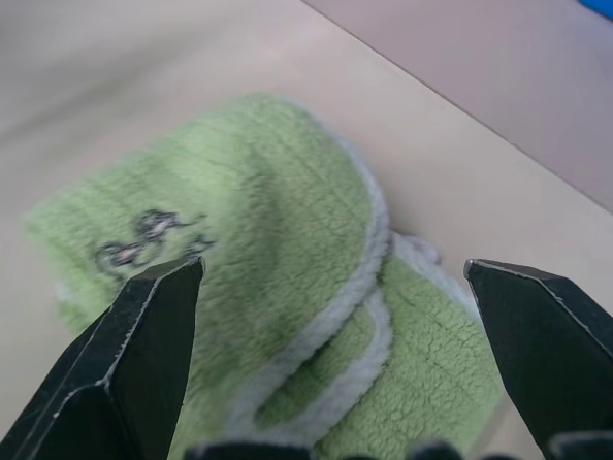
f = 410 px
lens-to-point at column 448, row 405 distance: 15.8 centimetres
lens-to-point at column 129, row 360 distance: 6.1 centimetres
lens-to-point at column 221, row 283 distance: 13.8 centimetres
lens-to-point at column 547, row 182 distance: 23.8 centimetres
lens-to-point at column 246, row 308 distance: 14.2 centimetres
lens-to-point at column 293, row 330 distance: 14.7 centimetres
